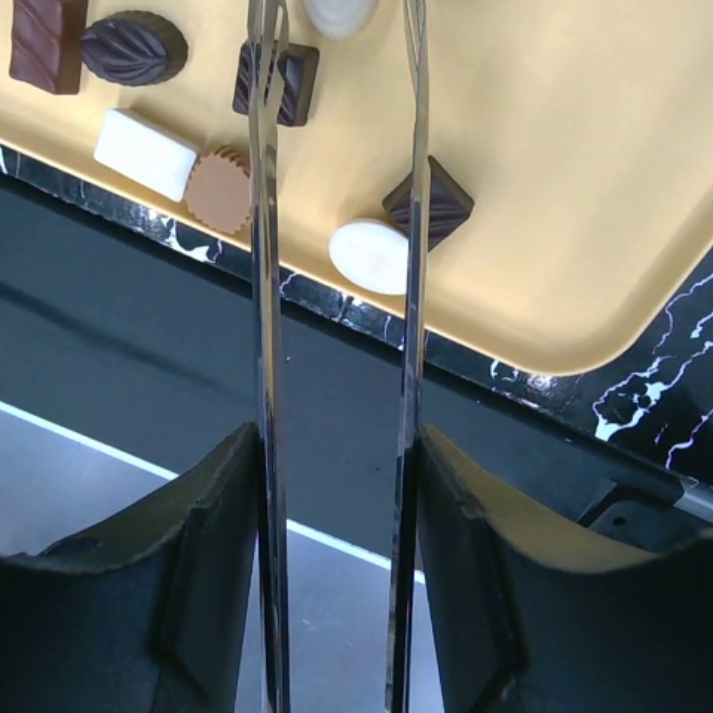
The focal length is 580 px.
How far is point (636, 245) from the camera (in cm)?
22.7
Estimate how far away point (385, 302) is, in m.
0.243
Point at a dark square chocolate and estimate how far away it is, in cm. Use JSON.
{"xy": [450, 204], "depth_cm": 21.4}
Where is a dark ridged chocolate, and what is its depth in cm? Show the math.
Location: (134, 48)
Edge pixels: (82, 48), (187, 48)
Size in pixels = 187 - 82 = 105 px
Real size ≈ 3.6 cm
Depth = focal length * real size / size in pixels = 580 * 3.6 / 105 = 19.9 cm
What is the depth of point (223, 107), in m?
0.220
